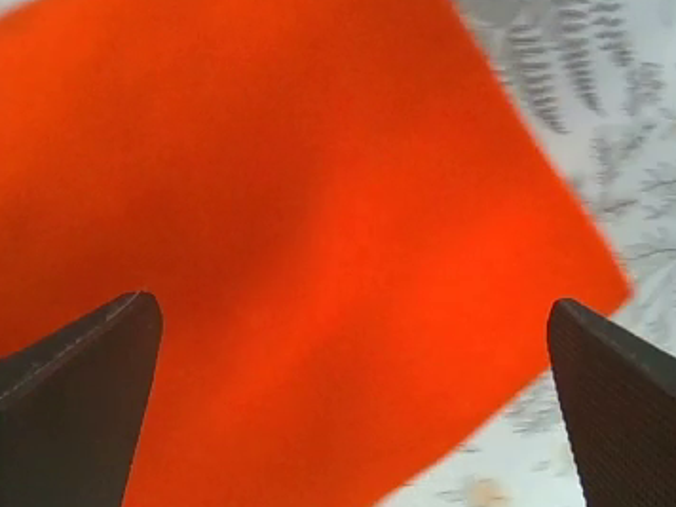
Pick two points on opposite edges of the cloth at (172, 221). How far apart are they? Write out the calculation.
Physical size ≈ 20.8 cm
Edges: (16, 10), (377, 499)
Apparent size = √((377 - 16)² + (499 - 10)²) = 608 px
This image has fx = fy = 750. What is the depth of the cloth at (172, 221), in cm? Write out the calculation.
Depth = focal length · physical size / apparent size = 750 · 20.8 / 608 = 25.7 cm
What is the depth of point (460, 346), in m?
0.276
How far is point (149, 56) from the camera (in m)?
0.233
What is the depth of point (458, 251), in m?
0.272
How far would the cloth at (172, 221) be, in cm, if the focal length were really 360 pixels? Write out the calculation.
Depth = focal length · physical size / apparent size = 360 · 20.8 / 608 = 12.3 cm
